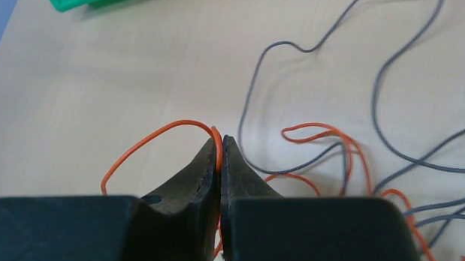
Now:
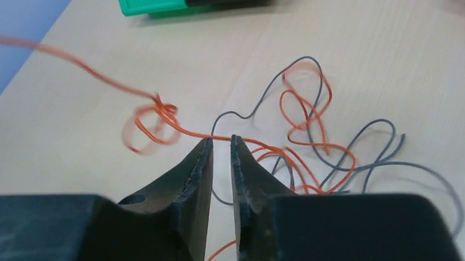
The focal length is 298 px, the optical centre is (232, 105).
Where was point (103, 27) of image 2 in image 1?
[48, 25]
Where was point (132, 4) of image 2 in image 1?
out of view
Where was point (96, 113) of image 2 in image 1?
[51, 127]
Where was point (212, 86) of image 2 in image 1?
[153, 85]
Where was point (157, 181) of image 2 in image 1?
on the gripper
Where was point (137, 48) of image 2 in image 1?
[80, 47]
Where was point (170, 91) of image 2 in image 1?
[114, 94]
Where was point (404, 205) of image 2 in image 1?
on the gripper
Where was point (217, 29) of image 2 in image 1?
[154, 13]
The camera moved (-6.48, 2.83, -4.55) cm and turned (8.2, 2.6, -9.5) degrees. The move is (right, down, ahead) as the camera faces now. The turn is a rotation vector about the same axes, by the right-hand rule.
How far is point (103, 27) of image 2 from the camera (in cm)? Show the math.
Match in image 1: (48, 25)
Lens distortion: small
Without the rotation = (48, 25) rotated by (-8.2, -2.6, 9.5) degrees = (48, 38)
Shift in x = 48 − 103 = -55 px
Pixels from centre = 48 − 232 = -184 px
Depth = (focal length × move right − pixels from centre × move ahead) ÷ shift = (298 × (-6.48) − (-184) × (-4.55)) ÷ (-55) = (-1931.04 − 837.2) ÷ (-55) = -2768.24 ÷ (-55) = 50.3 cm
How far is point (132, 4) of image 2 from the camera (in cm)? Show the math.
Match in image 1: out of view, so can't triangulate
Estimated depth ≈ 41.7 cm
